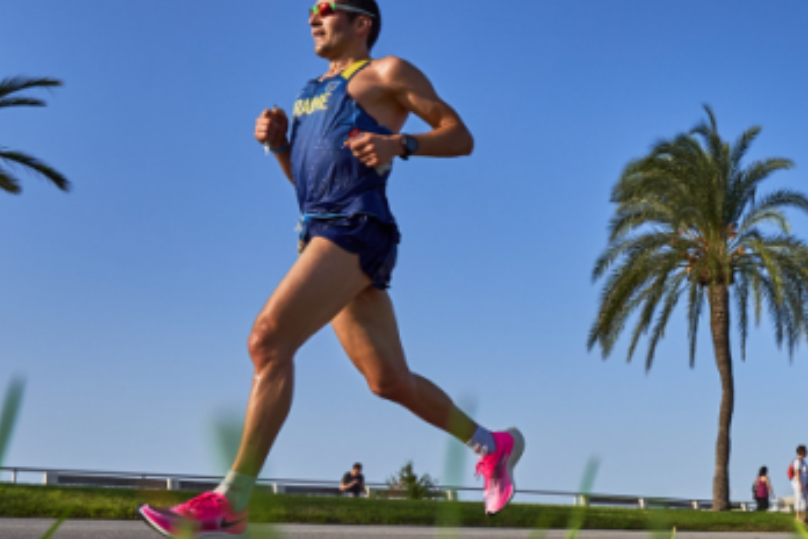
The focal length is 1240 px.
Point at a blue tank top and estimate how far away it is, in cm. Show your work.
Location: (333, 156)
Edges: (321, 77), (344, 214)
Size in the image = √((344 - 321)² + (214 - 77)²) = 139 px
Actual size ≈ 47.0 cm
Distance from the camera = focal length × actual size / size in the image = 1240 × 47.0 / 139 = 419.3 cm
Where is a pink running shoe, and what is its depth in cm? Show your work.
Location: (200, 521)
Edges: (142, 514), (247, 526)
Size in the image = √((247 - 142)² + (526 - 514)²) = 106 px
Actual size ≈ 31.1 cm
Distance from the camera = focal length × actual size / size in the image = 1240 × 31.1 / 106 = 363.8 cm
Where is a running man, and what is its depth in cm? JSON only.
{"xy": [342, 256], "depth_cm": 399.7}
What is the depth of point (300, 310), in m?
3.874
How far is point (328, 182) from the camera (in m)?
4.124
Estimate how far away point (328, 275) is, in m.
3.941
